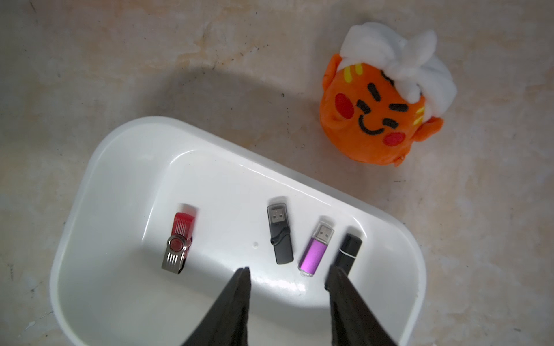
- viewer distance to the purple drive at column 312, row 256 (centimeters): 19.2
- the purple drive at column 312, row 256 left/right of gripper: right
